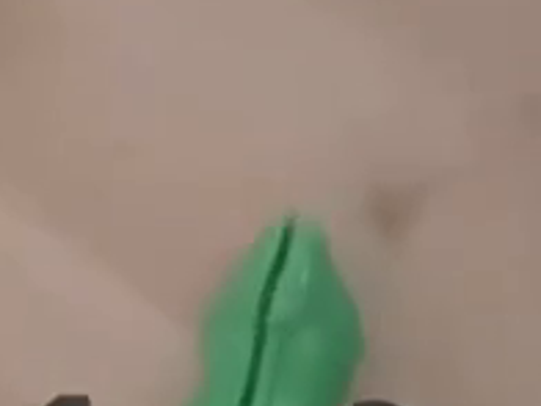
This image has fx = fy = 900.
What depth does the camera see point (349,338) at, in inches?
7.6 inches
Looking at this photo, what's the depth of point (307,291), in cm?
19.0 centimetres
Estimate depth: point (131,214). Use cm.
22.5 centimetres
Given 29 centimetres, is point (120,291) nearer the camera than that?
yep
